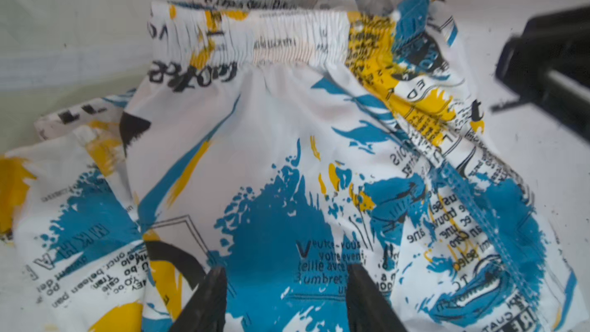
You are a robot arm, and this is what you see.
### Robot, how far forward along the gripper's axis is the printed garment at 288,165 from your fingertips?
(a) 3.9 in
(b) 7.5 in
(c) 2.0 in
c

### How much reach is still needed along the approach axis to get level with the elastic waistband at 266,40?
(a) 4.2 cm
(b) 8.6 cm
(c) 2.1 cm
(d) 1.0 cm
b

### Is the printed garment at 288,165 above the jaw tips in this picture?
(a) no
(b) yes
b

